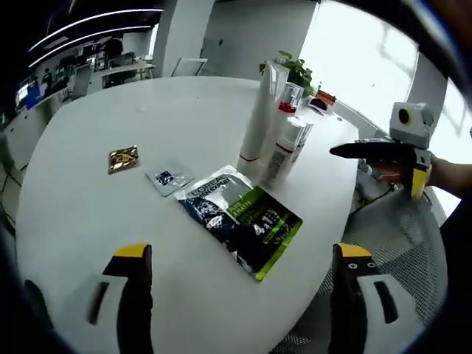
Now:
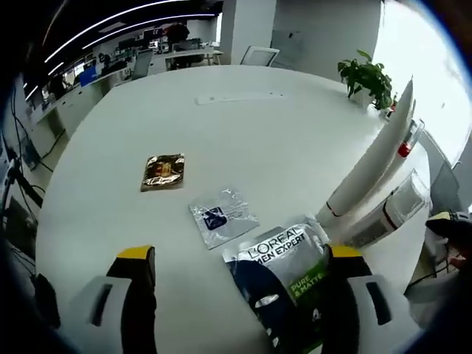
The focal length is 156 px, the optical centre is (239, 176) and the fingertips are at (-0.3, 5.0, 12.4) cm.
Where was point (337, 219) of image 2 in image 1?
[252, 164]
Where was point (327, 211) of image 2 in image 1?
[242, 160]
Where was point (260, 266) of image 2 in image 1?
[202, 199]
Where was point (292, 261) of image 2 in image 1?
[224, 194]
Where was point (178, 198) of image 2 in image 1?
[137, 172]
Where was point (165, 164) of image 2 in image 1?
[124, 154]
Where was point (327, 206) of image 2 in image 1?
[240, 156]
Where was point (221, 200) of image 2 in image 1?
[168, 167]
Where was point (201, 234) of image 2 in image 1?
[157, 188]
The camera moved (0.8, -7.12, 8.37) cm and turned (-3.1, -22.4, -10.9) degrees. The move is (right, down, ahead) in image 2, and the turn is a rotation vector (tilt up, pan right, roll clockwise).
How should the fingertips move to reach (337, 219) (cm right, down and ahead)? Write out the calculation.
Same point in image 1: (252, 164)
Lens distortion: too large to triangulate
Depth by eye ≈ 15.0 cm
Right of the camera ≈ 11.4 cm
Down from the camera ≈ 5.0 cm
From the fingertips = (right, down, depth) − fingertips = (11.4, 5.0, 15.0) − (-0.3, 5.0, 12.4) = (11.7, 0.0, 2.6) cm
Between the fingers? no
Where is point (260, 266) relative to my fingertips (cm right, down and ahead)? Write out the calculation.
Same point in image 1: (202, 199)
Lens distortion: too large to triangulate
Depth by eye ≈ 13.6 cm
Right of the camera ≈ 2.1 cm
Down from the camera ≈ 9.0 cm
From the fingertips = (right, down, depth) − fingertips = (2.1, 9.0, 13.6) − (-0.3, 5.0, 12.4) = (2.4, 4.0, 1.2) cm
Between the fingers? no
